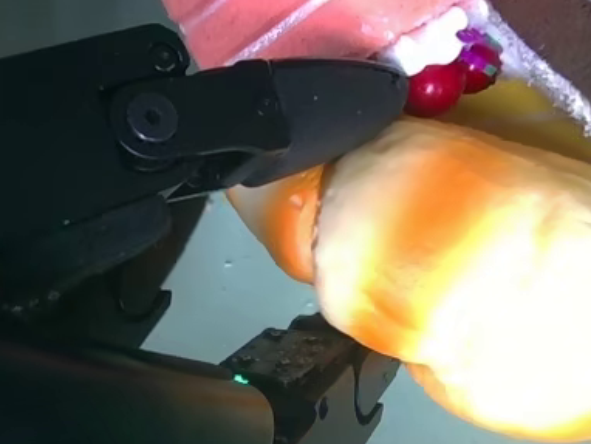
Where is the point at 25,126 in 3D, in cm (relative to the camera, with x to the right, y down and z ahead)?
(-3.3, -1.2, 7.3)

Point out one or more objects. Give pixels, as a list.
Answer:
- orange bread roll (523, 294)

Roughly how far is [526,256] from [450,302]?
0.053 feet

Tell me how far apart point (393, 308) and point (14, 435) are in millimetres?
78

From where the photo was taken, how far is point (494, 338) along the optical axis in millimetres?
118

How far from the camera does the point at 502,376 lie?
0.120 meters

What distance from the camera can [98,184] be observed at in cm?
7.6

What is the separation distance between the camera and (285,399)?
9.4cm

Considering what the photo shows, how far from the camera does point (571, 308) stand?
0.113m

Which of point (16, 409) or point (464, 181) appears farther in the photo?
point (464, 181)

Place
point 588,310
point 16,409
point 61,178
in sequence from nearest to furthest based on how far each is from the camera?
1. point 16,409
2. point 61,178
3. point 588,310

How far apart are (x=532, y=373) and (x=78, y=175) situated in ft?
0.305

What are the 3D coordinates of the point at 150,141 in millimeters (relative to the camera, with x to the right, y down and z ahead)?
(-19, -10, 77)

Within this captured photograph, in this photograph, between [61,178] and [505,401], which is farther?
[505,401]

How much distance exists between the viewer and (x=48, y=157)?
0.074m

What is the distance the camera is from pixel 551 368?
0.117m

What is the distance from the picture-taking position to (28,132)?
7.3cm
